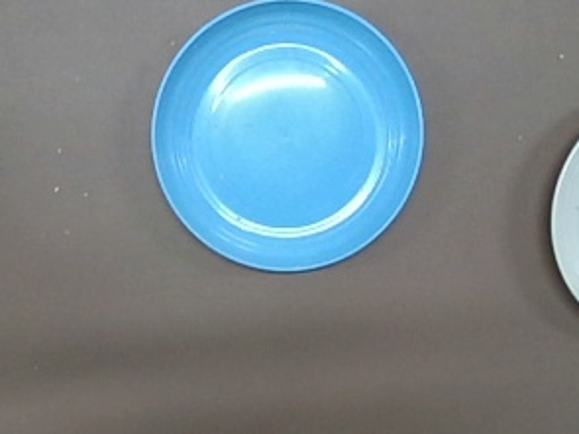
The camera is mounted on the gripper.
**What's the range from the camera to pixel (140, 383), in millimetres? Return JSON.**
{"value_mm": 592}

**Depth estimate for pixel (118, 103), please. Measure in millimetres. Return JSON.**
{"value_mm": 573}

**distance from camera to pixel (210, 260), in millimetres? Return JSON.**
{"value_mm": 587}

